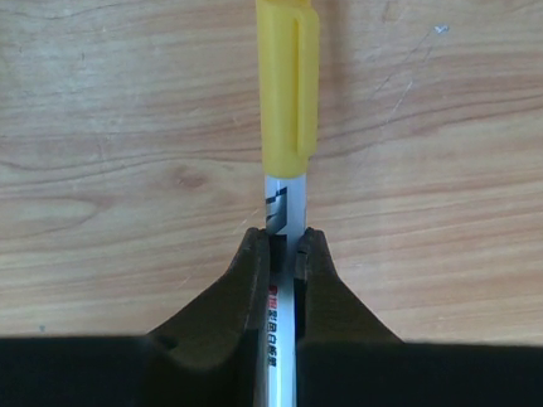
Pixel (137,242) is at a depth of 18.0 cm.
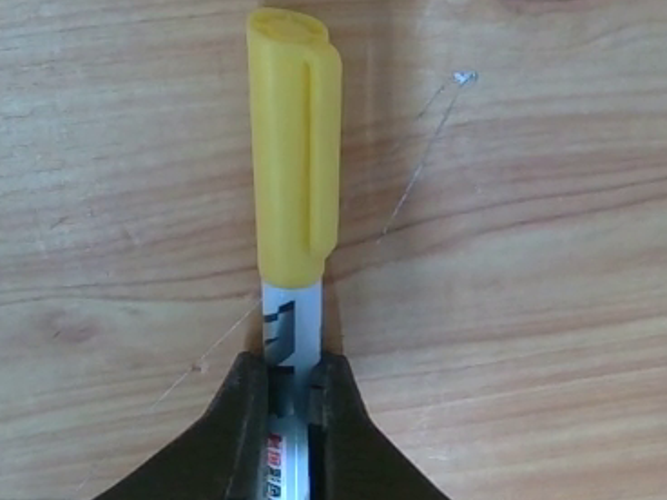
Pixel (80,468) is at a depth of 16.3 cm.
